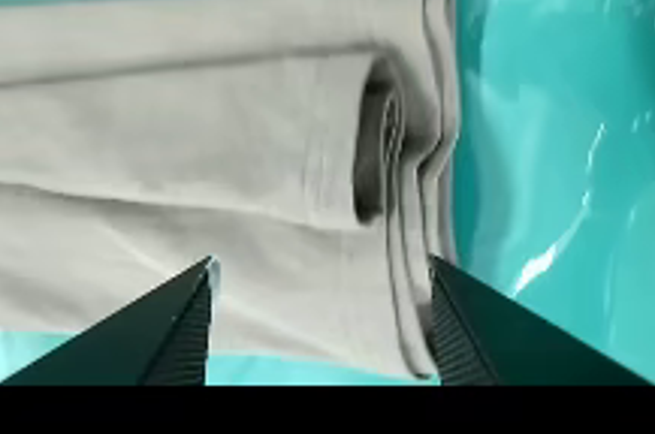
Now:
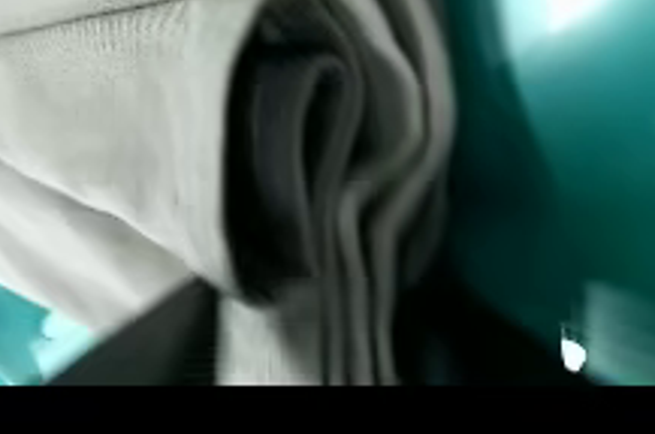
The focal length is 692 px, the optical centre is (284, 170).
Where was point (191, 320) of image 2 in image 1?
on the gripper
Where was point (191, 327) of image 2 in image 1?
on the gripper
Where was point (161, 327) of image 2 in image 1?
on the gripper
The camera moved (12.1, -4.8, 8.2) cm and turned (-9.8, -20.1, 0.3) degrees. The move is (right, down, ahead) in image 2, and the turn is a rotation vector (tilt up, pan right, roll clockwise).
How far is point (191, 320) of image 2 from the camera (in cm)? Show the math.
In image 1: it moves with the camera, so can't triangulate
Depth ≈ 13.3 cm
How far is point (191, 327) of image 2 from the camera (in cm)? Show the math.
In image 1: it moves with the camera, so can't triangulate
Depth ≈ 13.1 cm
